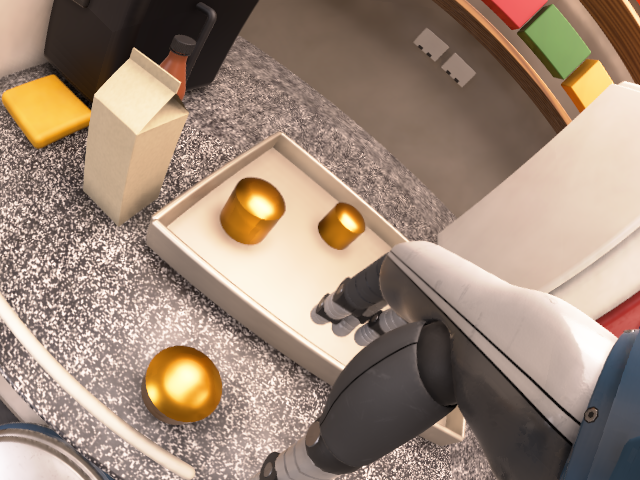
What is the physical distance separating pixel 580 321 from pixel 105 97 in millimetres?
410

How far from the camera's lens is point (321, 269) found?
0.546 meters

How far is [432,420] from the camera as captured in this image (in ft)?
0.296

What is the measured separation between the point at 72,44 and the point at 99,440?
0.634 m

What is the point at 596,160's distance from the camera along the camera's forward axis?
0.450 metres

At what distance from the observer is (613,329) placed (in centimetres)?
37.6

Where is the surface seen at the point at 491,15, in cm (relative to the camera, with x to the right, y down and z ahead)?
(91.1, -119.2, 114.5)

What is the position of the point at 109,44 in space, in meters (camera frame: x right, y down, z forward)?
(-0.339, -0.315, 0.342)

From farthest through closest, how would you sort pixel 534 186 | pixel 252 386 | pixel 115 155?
pixel 534 186 → pixel 252 386 → pixel 115 155

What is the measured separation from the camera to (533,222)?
0.552m

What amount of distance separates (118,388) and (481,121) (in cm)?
188.5

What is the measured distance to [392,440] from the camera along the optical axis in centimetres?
9.4

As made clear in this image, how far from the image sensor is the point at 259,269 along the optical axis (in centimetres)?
46.4

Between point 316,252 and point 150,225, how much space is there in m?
0.300

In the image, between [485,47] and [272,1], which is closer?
[485,47]

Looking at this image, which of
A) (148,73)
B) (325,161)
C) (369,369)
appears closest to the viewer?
(369,369)

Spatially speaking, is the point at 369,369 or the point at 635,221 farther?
the point at 635,221

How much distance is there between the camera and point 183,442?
0.879 feet

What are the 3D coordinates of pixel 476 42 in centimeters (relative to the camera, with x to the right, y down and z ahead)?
(84.1, -106.1, 126.4)

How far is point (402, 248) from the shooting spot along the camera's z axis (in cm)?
15.7

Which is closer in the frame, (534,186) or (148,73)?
(148,73)

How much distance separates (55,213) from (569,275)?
0.791 meters

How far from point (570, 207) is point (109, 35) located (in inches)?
34.87
